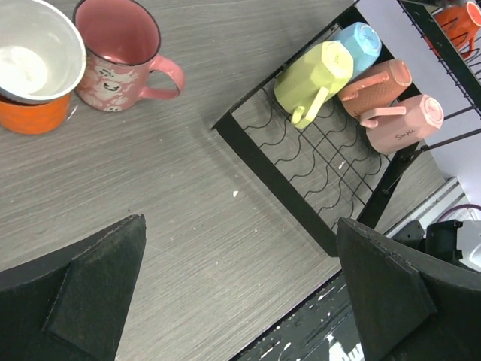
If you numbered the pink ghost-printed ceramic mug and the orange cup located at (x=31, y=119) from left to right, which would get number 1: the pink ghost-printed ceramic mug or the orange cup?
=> The orange cup
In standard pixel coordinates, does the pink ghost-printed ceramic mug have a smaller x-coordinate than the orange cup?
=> No
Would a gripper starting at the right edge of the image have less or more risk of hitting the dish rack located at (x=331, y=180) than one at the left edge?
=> More
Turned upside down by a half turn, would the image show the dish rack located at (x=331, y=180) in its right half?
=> No
